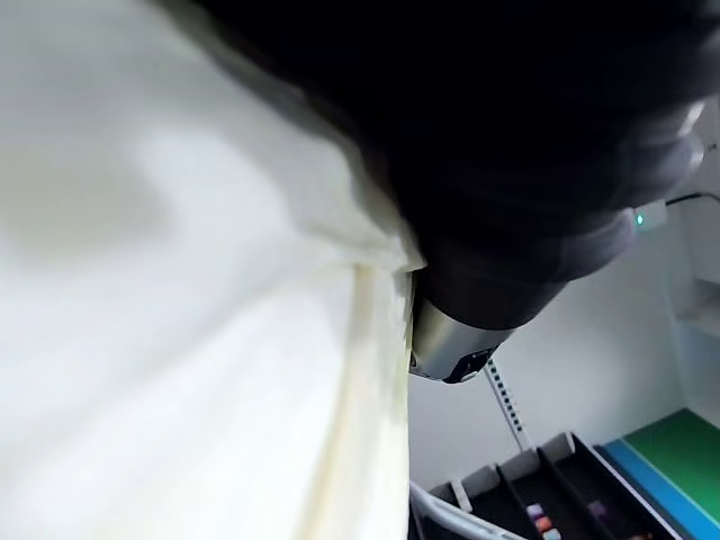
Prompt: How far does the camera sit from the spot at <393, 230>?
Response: Approx. 2.4 in.

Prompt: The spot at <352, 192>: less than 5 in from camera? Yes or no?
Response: Yes.

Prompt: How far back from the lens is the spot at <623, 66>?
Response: Approx. 1.5 in.

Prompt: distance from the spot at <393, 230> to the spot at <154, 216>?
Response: Approx. 1.4 in.

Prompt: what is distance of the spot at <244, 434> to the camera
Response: Approx. 1.9 in.

